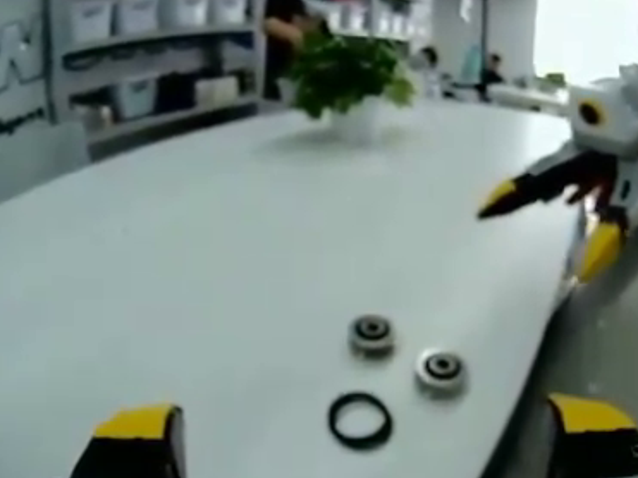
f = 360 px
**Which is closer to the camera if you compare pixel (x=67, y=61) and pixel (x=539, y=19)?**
pixel (x=67, y=61)

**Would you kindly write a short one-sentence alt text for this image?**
Robot grippers around a white table with small round parts on it.

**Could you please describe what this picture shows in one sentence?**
A white table holds two small round metal parts, a black ring and a potted green plant, with yellow-tipped black gripper fingers at the edges and shelves and people blurred in the background.

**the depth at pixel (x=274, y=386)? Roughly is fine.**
282 mm

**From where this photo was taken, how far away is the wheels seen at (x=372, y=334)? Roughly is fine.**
303 mm

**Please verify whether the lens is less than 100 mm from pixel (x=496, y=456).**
no

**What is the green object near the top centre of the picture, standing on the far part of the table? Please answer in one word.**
Plant

